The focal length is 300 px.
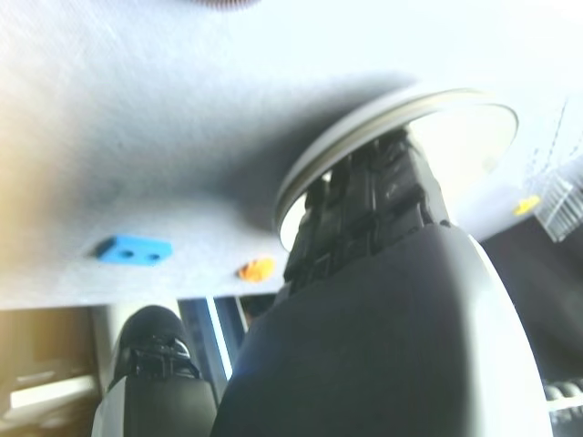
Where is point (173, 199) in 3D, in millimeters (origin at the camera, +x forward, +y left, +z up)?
(190, 87, 21)

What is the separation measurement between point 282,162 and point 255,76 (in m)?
0.067

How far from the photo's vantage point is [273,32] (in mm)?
125

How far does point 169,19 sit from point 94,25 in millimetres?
24

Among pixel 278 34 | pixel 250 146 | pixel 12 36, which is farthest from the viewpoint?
pixel 250 146

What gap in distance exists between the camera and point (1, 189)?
0.435ft

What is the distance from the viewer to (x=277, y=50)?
133mm

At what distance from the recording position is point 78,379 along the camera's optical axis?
21.08 inches

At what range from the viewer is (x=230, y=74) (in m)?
0.133

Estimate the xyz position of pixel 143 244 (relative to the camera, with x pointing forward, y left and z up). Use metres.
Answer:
(0.210, 0.118, -0.008)

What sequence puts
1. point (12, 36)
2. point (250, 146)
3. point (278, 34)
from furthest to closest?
point (250, 146) > point (278, 34) > point (12, 36)

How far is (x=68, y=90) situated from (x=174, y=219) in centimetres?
10.8

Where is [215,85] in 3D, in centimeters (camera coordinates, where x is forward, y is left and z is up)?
(13.5, 4.3, 6.6)

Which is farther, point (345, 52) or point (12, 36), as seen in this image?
point (345, 52)

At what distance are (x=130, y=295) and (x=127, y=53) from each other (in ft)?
0.779

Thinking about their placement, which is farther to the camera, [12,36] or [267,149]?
[267,149]

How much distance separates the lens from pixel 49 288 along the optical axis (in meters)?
0.216

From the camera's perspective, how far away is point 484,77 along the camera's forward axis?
0.672ft

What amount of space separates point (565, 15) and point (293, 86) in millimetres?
182

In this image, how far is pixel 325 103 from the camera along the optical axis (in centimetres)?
17.0

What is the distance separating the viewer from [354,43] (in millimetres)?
145

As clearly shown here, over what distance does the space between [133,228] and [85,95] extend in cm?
10.2

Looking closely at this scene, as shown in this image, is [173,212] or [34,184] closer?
[34,184]
